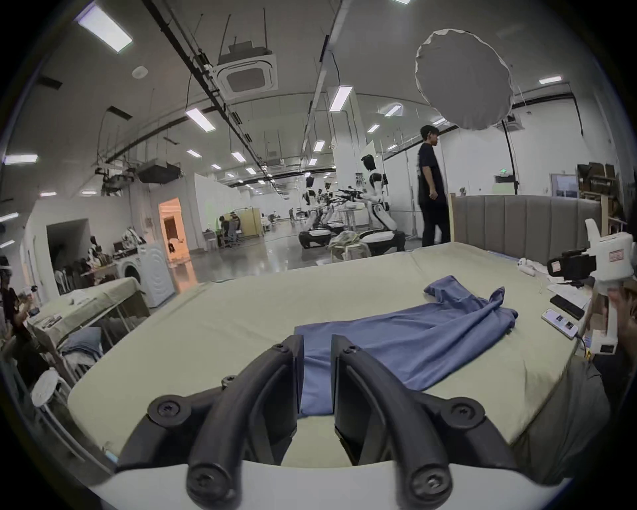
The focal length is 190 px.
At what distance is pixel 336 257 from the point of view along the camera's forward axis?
5.954ft

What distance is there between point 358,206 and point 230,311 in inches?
144.91

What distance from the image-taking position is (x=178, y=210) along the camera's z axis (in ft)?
19.444

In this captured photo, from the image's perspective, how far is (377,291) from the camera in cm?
71.3

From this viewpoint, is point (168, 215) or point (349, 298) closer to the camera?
point (349, 298)

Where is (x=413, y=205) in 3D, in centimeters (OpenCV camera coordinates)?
(187.6, -100.5, 334.6)

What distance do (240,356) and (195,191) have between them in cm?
743.1

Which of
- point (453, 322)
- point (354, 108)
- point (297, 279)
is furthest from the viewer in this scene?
point (354, 108)

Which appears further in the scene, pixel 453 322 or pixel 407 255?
pixel 407 255

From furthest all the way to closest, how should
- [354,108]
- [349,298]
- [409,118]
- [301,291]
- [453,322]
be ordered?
1. [409,118]
2. [354,108]
3. [301,291]
4. [349,298]
5. [453,322]

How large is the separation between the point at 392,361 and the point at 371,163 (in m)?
2.820

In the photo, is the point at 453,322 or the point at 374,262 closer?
the point at 453,322

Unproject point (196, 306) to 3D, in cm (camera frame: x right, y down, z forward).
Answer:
(-58.7, 24.3, 76.7)

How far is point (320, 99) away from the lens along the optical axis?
17.470 ft

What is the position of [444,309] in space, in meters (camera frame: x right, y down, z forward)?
(0.390, 0.166, 0.484)

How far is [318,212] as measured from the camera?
4098 mm

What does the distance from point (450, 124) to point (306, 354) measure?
9064 mm

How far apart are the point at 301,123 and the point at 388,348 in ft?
28.454

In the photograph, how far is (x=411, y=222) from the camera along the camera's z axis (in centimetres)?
354.4

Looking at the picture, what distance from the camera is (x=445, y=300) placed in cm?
50.2

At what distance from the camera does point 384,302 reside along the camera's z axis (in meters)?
0.616

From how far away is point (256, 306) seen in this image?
72.2cm

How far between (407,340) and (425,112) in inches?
379.55
